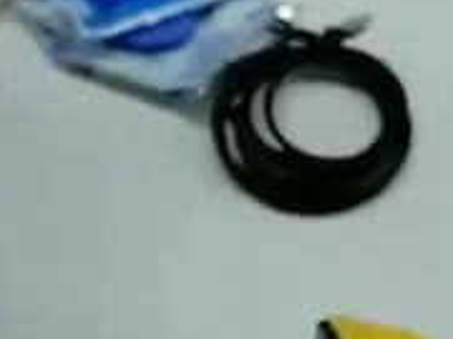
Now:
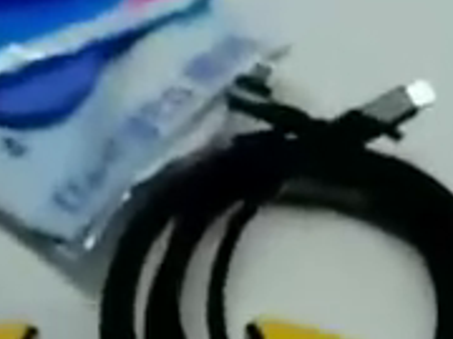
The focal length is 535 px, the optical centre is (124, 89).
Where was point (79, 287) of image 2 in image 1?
[195, 121]
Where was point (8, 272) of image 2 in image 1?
[154, 121]
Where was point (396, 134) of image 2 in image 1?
[353, 39]
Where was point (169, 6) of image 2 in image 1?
out of view
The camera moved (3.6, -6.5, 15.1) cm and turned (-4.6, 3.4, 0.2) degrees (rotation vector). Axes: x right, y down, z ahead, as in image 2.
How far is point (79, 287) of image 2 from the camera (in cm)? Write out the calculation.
Match in image 1: (195, 121)
Lens distortion: too large to triangulate
Depth: about 15.1 cm
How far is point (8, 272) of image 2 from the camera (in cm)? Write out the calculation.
Match in image 1: (154, 121)
Lens distortion: too large to triangulate
Depth: about 16.0 cm
